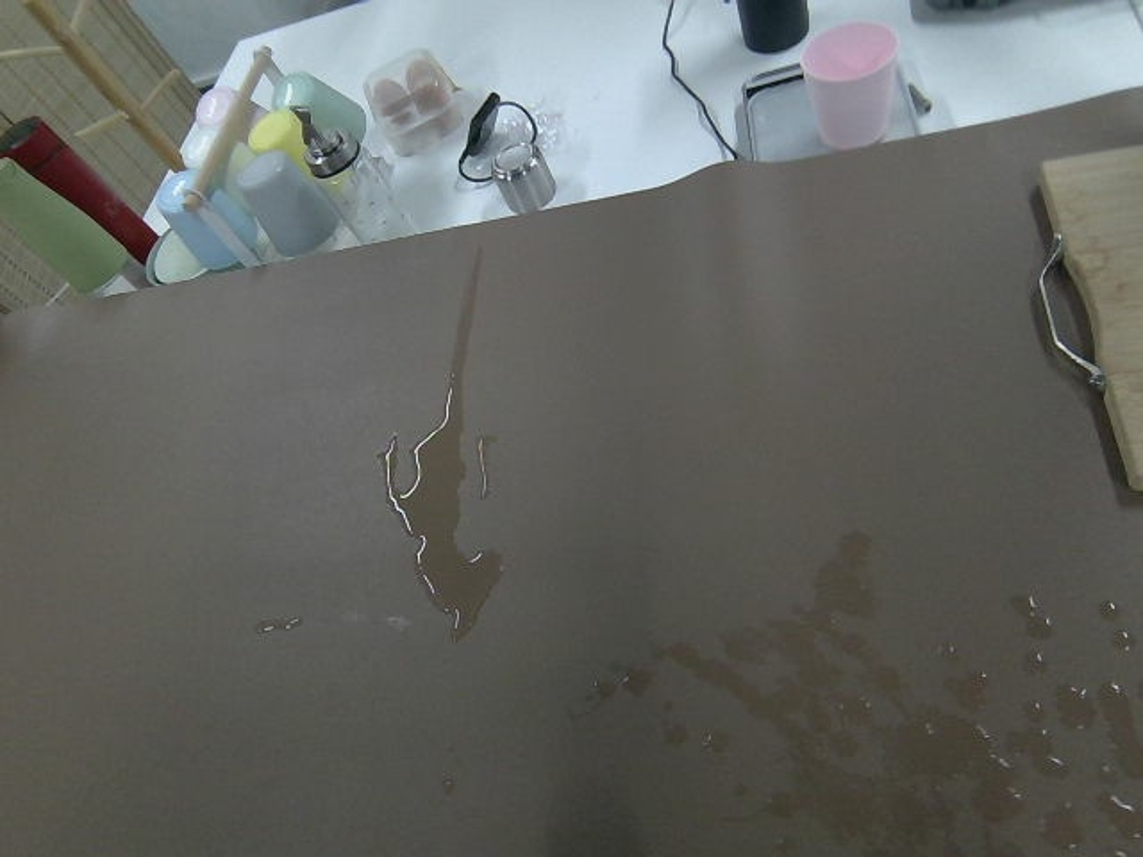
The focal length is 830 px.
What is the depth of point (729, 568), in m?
0.483
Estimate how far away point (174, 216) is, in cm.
81.9
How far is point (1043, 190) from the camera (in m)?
0.534
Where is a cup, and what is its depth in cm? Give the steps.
Location: (850, 58)
Opposite edges: (808, 85), (893, 85)
Span in pixels = 893 - 808 = 85 px
True span: about 6.6 cm
Depth = focal length * true span / span in pixels = 830 * 6.6 / 85 = 64.4 cm
